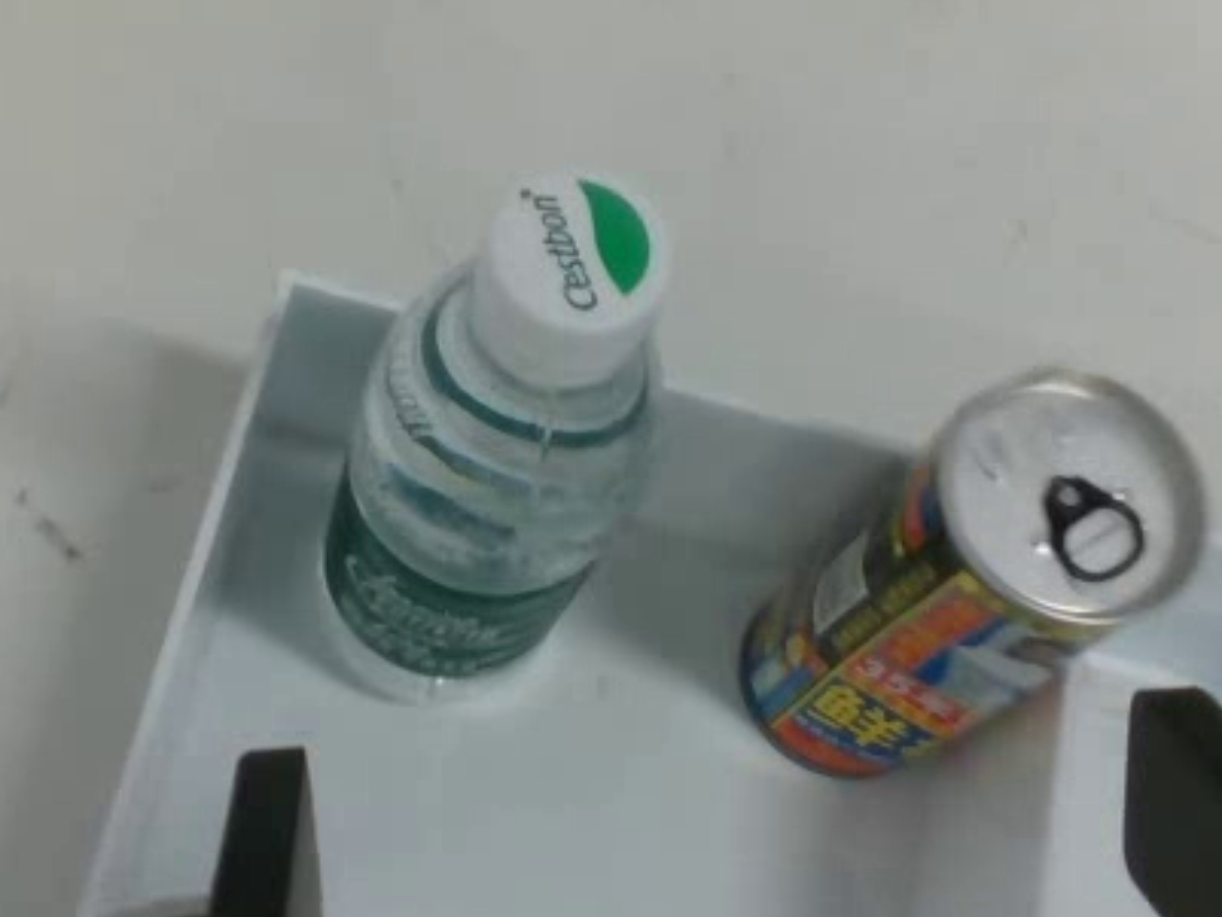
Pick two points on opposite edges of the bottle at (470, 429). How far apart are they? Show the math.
Physical size ≈ 5.5 cm
Edge pixels: (364, 397), (638, 480)
Size in pixels = √((638 − 364)² + (480 − 397)²) = 286 px
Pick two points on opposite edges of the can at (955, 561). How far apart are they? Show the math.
Physical size ≈ 5.2 cm
Edge pixels: (900, 486), (1046, 685)
Size in pixels = √((1046 − 900)² + (685 − 486)²) = 247 px
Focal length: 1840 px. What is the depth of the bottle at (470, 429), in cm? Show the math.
Distance from the camera = focal length × physical size ÷ size in pixels = 1840 × 5.5 ÷ 286 = 35.4 cm
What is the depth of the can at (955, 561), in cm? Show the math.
Distance from the camera = focal length × physical size ÷ size in pixels = 1840 × 5.2 ÷ 247 = 38.7 cm
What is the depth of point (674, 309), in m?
0.518
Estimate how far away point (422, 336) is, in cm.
33.5
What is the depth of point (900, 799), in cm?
47.2
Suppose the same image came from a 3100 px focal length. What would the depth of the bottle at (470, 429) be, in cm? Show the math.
Distance from the camera = focal length × physical size ÷ size in pixels = 3100 × 5.5 ÷ 286 = 59.6 cm
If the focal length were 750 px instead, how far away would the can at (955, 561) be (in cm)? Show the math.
Distance from the camera = focal length × physical size ÷ size in pixels = 750 × 5.2 ÷ 247 = 15.8 cm
